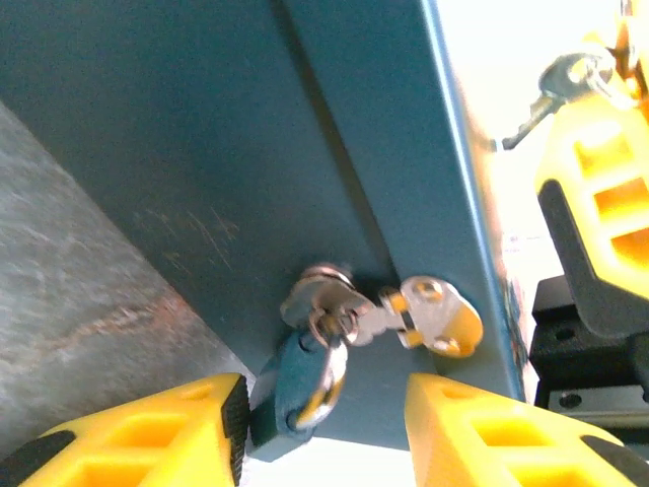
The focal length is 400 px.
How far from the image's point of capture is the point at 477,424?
7.0cm

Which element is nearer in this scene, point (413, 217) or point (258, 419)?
point (413, 217)

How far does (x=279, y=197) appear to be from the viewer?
69 millimetres

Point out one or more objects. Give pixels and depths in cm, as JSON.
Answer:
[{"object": "small silver key", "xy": [537, 112], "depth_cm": 9.6}, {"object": "metal hasp", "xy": [322, 295], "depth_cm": 7.8}, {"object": "silver latch plate", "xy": [438, 316], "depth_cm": 7.4}, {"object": "tiny teal padlock", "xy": [287, 389], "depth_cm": 8.2}, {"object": "silvery shackle", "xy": [327, 377], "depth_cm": 7.7}]

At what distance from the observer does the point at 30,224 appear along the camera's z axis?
7.2 centimetres

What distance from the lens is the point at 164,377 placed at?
93 millimetres

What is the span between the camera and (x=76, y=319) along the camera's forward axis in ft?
0.25

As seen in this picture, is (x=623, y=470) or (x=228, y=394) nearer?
(x=623, y=470)

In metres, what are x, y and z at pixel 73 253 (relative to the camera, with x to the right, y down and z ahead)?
(-0.049, 0.002, 0.078)

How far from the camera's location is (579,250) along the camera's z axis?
0.09 metres

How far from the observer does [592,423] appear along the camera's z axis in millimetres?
105

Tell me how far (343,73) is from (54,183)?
0.199ft

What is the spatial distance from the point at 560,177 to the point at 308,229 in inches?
2.54

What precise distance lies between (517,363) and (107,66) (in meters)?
0.10

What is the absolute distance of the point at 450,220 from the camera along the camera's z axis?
0.203 ft

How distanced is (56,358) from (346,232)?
0.192 ft

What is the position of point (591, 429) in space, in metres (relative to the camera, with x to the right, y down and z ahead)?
(0.045, 0.031, 0.066)
